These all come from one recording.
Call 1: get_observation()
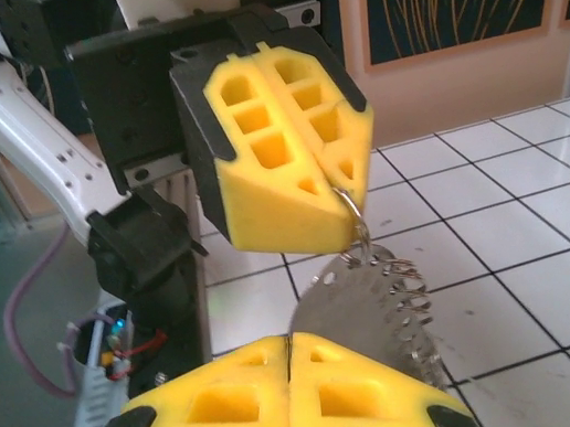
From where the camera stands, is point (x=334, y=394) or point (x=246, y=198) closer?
Point (x=334, y=394)
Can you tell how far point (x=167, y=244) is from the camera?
Approximately 396 millimeters
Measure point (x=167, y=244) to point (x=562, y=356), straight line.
Approximately 354 millimeters
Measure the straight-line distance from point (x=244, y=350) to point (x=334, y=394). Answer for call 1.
Approximately 19 millimeters
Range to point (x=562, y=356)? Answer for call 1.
Approximately 371 millimeters
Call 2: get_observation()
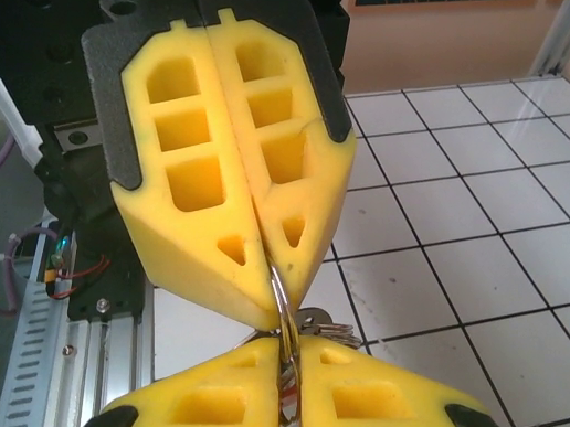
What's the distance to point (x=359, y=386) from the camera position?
Approximately 71 millimeters
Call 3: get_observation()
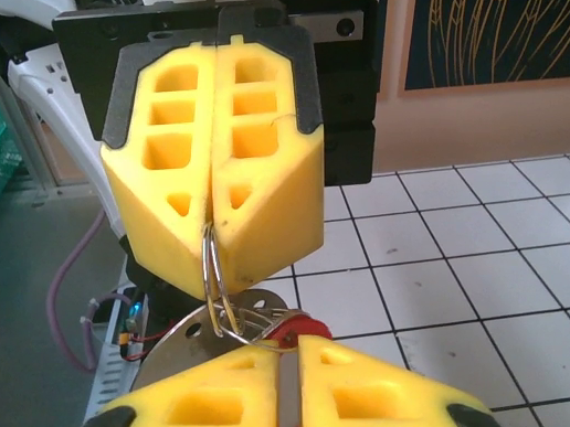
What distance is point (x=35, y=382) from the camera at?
Approximately 461 millimeters
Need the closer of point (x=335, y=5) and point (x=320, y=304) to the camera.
Point (x=335, y=5)
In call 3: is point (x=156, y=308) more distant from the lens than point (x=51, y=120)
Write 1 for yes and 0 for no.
1
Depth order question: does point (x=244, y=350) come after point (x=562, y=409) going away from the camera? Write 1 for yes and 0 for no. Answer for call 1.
0
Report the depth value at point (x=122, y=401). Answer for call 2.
Approximately 67 millimeters
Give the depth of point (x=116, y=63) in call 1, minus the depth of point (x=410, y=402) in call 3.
69 millimeters
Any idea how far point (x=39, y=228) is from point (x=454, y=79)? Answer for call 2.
Approximately 720 millimeters
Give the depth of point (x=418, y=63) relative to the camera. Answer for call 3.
Approximately 704 millimeters
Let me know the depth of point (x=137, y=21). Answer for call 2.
Approximately 96 millimeters
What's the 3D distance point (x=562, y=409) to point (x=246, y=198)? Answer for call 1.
Approximately 349 millimeters
